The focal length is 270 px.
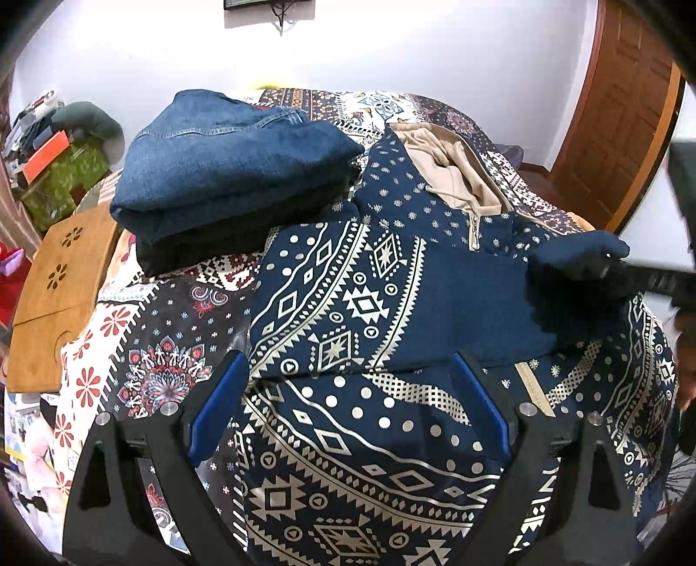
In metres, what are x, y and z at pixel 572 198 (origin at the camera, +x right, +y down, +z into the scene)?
(1.647, -0.603, 1.385)

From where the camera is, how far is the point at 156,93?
79.1 centimetres

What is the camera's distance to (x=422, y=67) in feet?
3.337

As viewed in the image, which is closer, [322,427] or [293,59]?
[322,427]

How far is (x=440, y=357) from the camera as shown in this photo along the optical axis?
185mm

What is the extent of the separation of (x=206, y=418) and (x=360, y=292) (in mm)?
171

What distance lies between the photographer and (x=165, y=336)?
19.3cm

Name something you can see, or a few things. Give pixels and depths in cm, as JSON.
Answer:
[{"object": "bed", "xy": [144, 348], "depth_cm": 17.5}, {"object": "patterned hoodie", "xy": [374, 305], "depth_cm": 21.8}]

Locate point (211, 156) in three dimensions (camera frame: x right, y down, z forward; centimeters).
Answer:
(-11.4, -10.3, 18.3)

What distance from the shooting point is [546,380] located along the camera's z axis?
0.165 metres

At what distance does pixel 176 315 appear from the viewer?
0.211 m

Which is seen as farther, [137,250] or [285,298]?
[137,250]

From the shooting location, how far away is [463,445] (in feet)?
0.448

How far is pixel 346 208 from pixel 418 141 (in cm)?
26.0

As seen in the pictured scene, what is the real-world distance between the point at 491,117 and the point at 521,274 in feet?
5.368

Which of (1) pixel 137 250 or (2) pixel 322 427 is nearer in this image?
(2) pixel 322 427

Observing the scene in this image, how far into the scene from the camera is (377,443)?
148 mm

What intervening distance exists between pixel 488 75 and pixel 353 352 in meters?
1.716
